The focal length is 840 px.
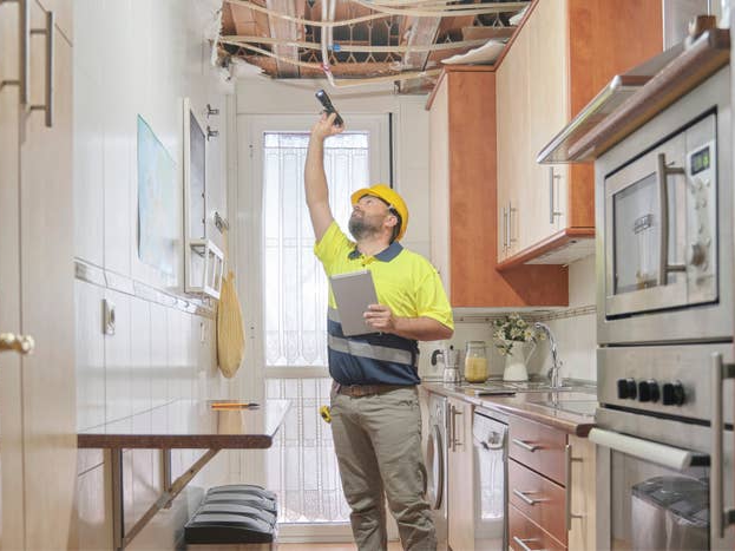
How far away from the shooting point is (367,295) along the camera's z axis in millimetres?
3000

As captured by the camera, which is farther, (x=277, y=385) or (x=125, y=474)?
(x=277, y=385)

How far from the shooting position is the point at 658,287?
5.08 feet

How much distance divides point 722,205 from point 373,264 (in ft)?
6.62

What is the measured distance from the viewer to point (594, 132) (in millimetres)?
1833

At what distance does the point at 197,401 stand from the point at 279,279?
6.62 feet

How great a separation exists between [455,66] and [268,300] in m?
1.69

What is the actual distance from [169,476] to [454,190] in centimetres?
220

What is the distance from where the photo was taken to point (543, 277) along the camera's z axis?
164 inches

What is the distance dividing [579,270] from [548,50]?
117 centimetres

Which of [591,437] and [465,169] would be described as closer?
[591,437]

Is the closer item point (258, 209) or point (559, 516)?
point (559, 516)

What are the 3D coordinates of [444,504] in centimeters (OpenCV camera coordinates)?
(37, 110, 405)

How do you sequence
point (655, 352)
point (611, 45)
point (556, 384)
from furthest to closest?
point (556, 384) → point (611, 45) → point (655, 352)

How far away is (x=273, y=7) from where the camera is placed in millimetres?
3949

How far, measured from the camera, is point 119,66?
237 centimetres

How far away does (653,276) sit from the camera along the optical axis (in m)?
1.59

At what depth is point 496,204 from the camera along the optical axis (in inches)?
169

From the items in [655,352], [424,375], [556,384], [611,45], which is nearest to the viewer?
[655,352]

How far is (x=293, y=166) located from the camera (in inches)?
196

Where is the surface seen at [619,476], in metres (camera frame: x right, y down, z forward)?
(0.53, 0.42, 1.76)

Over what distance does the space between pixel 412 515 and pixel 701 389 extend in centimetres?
187

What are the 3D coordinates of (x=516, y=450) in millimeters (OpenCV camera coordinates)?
(472, 555, 2683)
